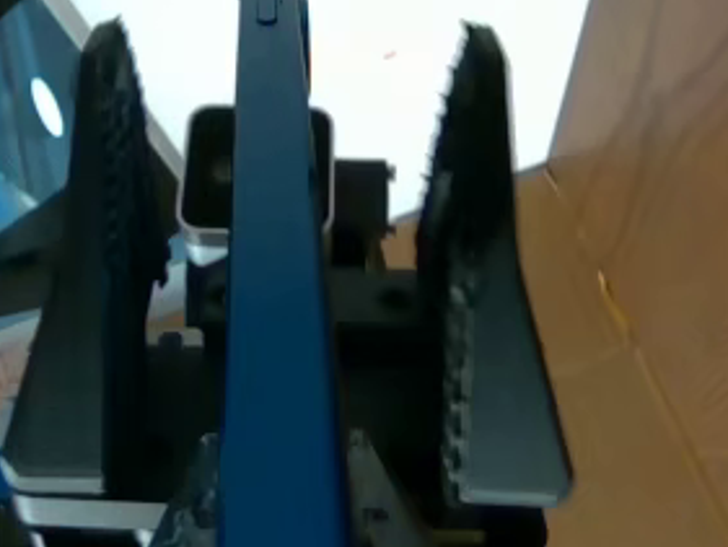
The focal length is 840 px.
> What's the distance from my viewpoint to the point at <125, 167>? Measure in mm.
143mm.
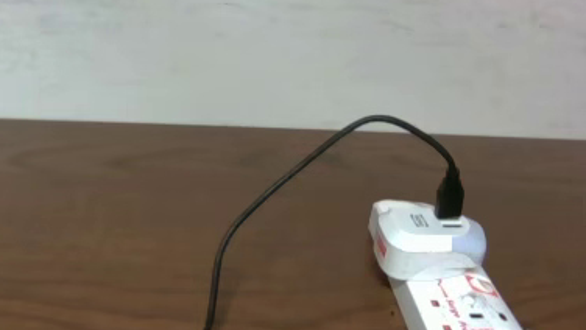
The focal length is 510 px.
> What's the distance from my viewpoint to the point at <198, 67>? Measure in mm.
590mm.
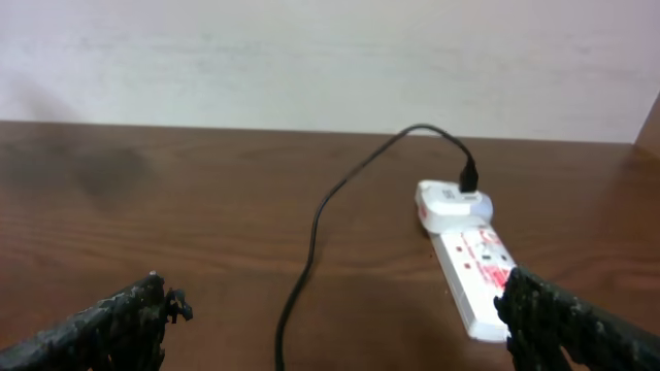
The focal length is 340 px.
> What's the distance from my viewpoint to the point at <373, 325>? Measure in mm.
279mm.
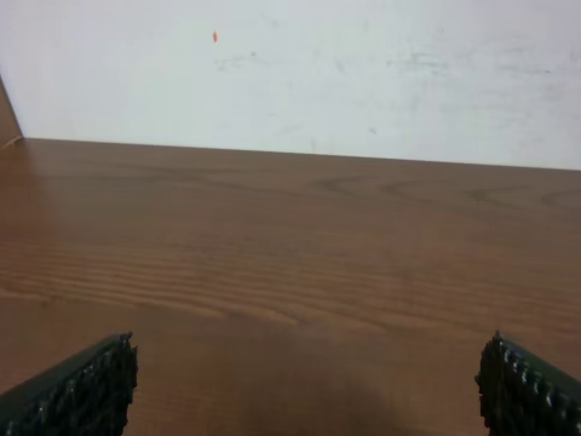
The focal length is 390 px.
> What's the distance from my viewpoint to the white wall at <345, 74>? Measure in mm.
549mm.
